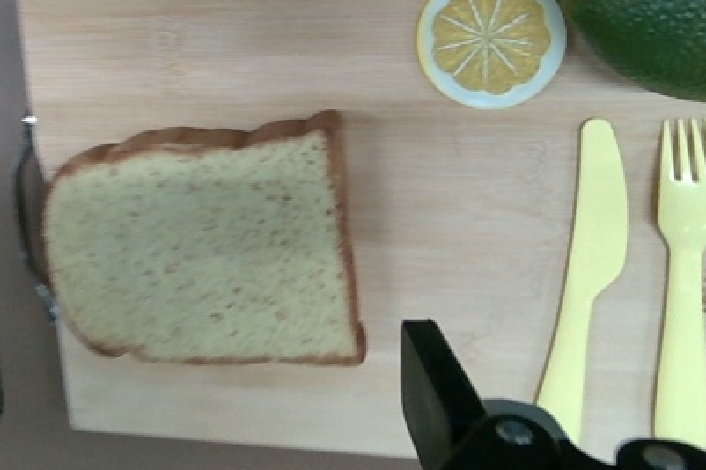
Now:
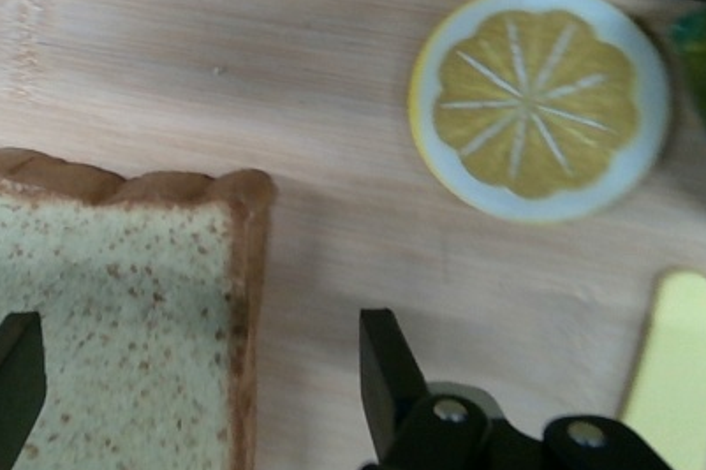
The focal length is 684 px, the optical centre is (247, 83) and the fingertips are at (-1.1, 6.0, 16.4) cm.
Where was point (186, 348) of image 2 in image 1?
[309, 226]
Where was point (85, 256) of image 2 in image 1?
[237, 181]
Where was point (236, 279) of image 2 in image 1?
[335, 175]
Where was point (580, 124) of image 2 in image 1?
[518, 44]
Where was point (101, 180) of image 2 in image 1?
[234, 135]
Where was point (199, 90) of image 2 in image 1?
[287, 67]
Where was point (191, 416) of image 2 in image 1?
[318, 269]
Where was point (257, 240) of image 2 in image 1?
[341, 151]
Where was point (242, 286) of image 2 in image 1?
[339, 178]
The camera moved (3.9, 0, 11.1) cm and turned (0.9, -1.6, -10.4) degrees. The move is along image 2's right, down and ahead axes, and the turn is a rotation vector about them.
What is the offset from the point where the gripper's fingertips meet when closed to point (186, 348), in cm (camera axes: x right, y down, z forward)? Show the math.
Same point in image 1: (309, 226)
Lens distortion: small
With the camera's turn undone = (309, 226) rotated by (-0.9, 1.6, 10.4) degrees = (300, 248)
Parallax in x = 300 - 186 = 114 px
Pixels from centre = 300 - 247 = 53 px
Depth = (focal length * move right - pixels from centre * move ahead) / parallax = (684 * 3.9 - 53 * 11.1) / 114 = (2667.6 - 588.3) / 114 = 2079.3 / 114 = 18.2 cm
Right of the camera = (x - centre x) * depth / focal length = (186 - 247) * 18.2 / 684 = -1.6 cm
Down from the camera = (y - centre y) * depth / focal length = (348 - 83) * 18.2 / 684 = 7.1 cm
From the fingertips = (right, down, depth) - fingertips = (-1.6, 7.1, 18.2) - (-1.1, 6.0, 16.4) = (-0.5, 1.1, 1.8) cm
Would closing now pinch that exact spot? no
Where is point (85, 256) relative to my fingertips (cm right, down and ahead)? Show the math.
Same point in image 1: (237, 181)
Lens distortion: small
With the camera's turn undone = (237, 181) rotated by (-0.9, 1.6, 10.4) degrees = (237, 190)
Parallax in x = 237 - 85 = 152 px
Pixels from centre = 237 - 247 = -10 px
Depth = (focal length * move right - pixels from centre * move ahead) / parallax = (684 * 3.9 - (-10) * 11.1) / 152 = (2667.6 - (-111)) / 152 = 2778.6 / 152 = 18.3 cm
Right of the camera = (x - centre x) * depth / focal length = (85 - 247) * 18.3 / 684 = -4.3 cm
Down from the camera = (y - centre y) * depth / focal length = (256 - 83) * 18.3 / 684 = 4.6 cm
From the fingertips = (right, down, depth) - fingertips = (-4.3, 4.6, 18.3) - (-1.1, 6.0, 16.4) = (-3.2, -1.4, 1.9) cm
Would closing now pinch that exact spot? no
